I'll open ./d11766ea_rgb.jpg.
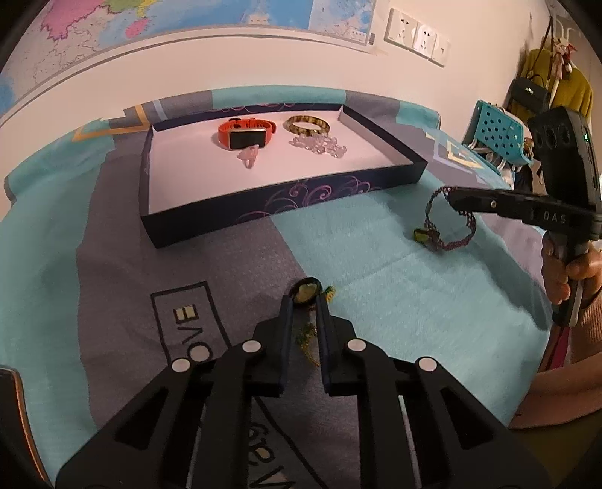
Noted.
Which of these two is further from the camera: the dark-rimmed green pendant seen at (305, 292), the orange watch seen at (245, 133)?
the orange watch
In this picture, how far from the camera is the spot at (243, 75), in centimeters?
29.4 centimeters
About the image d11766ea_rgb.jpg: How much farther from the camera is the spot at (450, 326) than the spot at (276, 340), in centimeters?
5.7 centimeters
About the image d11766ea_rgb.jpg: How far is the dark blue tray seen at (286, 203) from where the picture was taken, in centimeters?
18.2 centimeters
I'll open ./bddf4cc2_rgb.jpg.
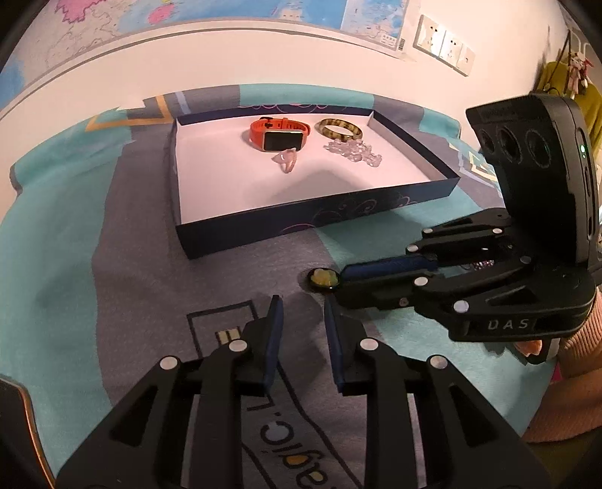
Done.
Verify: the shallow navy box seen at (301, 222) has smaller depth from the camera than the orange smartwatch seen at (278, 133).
yes
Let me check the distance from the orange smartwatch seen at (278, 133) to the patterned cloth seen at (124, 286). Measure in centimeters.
19.4 centimeters
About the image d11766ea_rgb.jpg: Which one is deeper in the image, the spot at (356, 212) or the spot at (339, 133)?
the spot at (339, 133)
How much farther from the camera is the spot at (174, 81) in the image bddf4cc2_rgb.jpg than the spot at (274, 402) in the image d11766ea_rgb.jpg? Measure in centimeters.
13.3 centimeters
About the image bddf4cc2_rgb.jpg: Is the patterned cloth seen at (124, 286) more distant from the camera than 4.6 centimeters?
yes
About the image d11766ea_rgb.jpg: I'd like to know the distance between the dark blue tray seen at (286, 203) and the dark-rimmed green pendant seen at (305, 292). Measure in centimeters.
7.5 centimeters
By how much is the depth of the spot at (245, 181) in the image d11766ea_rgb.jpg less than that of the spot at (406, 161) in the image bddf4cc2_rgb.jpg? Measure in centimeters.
7.8 centimeters
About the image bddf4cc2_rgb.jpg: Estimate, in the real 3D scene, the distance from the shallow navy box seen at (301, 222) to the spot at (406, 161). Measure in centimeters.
21.5 centimeters
